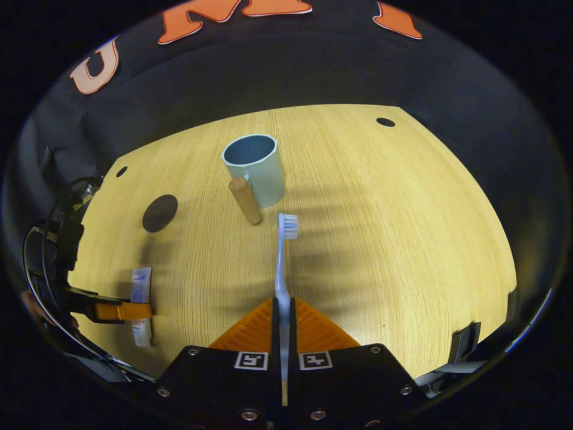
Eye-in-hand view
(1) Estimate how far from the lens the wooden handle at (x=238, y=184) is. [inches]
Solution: Depth: 8.4 in.
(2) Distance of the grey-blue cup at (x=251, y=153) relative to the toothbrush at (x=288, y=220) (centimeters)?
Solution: The distance is about 16.4 cm.
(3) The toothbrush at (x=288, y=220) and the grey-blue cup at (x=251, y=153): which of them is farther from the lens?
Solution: The grey-blue cup is the more distant one.
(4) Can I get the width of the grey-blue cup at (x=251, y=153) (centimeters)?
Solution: Close to 6.8 cm.
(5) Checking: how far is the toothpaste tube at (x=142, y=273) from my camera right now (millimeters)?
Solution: Around 250 mm.
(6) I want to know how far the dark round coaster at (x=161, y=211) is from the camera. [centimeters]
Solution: The dark round coaster at (x=161, y=211) sits about 33.2 cm away.
